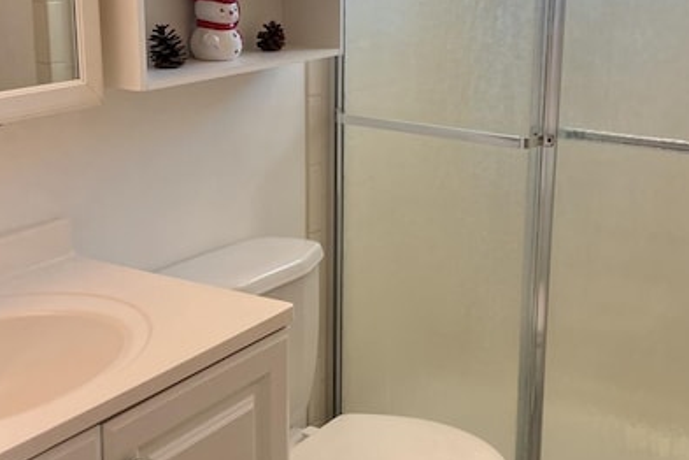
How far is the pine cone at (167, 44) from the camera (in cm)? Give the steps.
Endpoints: (167, 24), (167, 70)
Actual size ≈ 8.5 cm
Size in pixels = 70 − 24 = 46 px
Focal length ≈ 1120 px
Depth = focal length × actual size ÷ size in pixels = 1120 × 8.5 ÷ 46 = 207.0 cm
